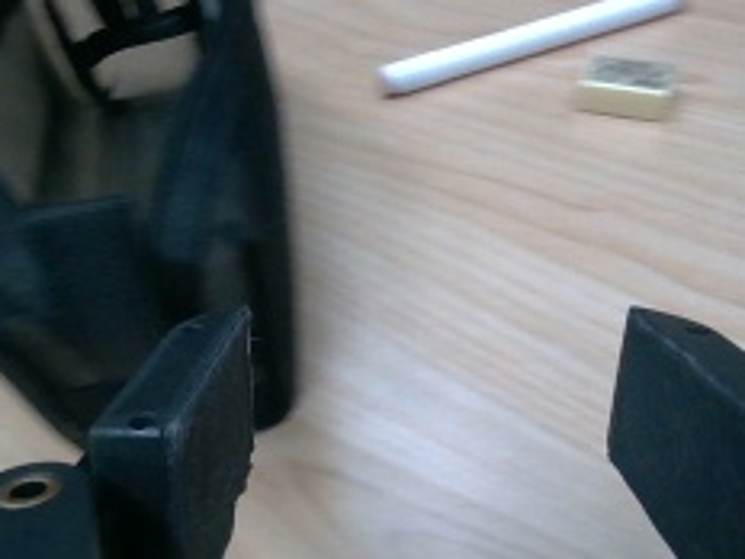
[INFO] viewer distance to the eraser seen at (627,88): 10.0 inches.
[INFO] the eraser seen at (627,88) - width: 0.8 inches.
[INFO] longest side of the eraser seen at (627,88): 1.3 inches.
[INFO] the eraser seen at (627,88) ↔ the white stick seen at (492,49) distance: 2.4 inches.
